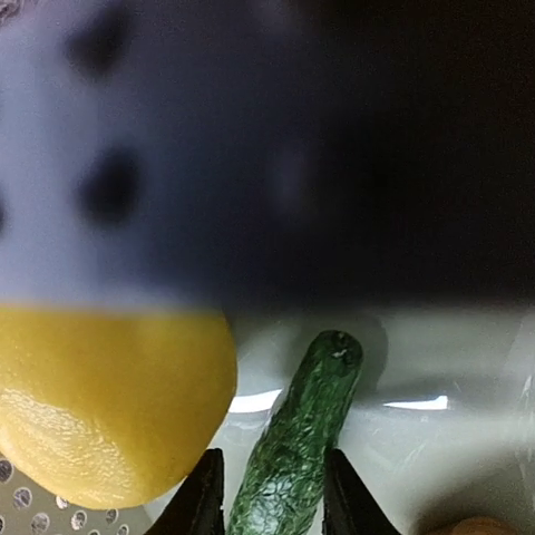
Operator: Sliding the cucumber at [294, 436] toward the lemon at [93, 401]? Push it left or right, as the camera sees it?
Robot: Left.
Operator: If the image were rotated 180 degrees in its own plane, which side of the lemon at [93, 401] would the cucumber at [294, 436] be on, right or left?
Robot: Left.
